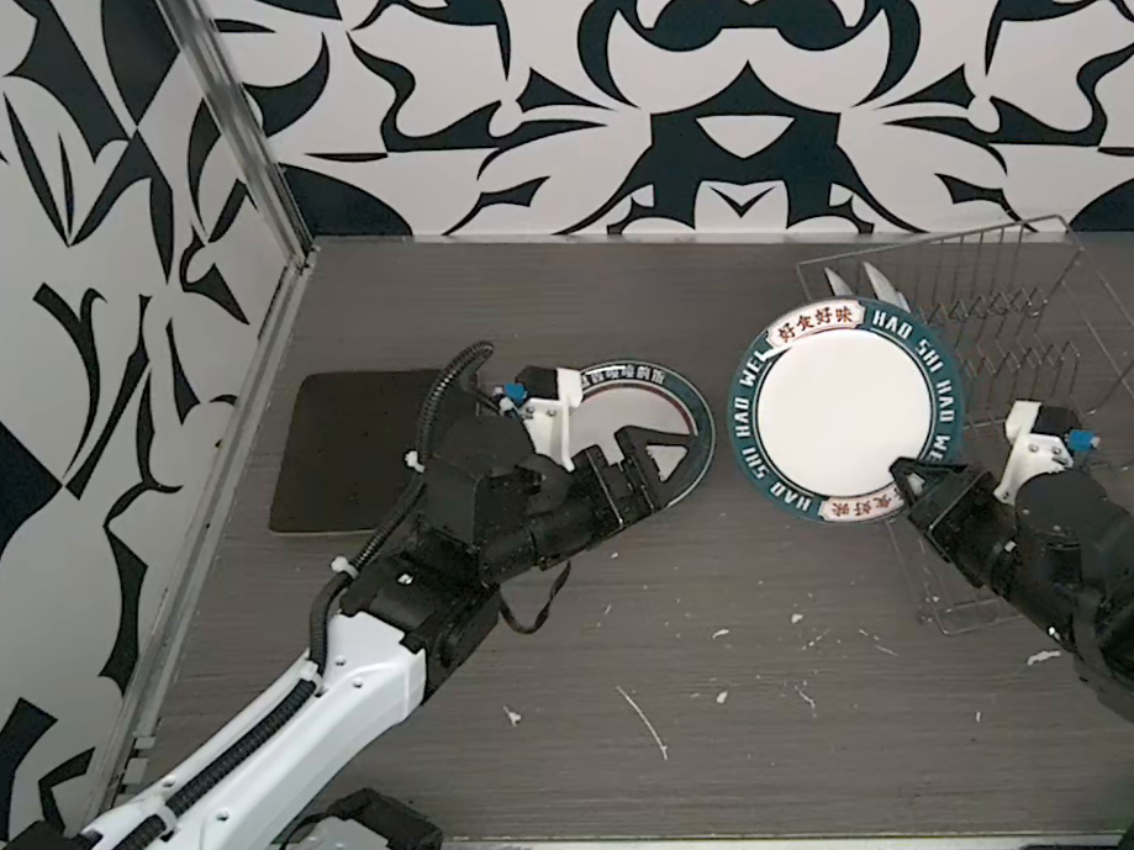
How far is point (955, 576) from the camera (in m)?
0.715
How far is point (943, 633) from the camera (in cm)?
79.3
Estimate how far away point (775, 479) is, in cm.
79.8
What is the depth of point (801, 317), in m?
0.835
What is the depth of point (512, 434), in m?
0.629
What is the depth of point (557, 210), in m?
1.258
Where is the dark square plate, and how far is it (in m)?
(320, 408), 1.049 m
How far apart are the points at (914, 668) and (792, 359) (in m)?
0.320
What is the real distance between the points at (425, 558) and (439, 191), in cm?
71.2
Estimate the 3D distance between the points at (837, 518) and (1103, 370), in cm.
44.2
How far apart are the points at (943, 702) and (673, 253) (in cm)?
66.7
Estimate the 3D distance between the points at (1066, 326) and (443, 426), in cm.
78.0
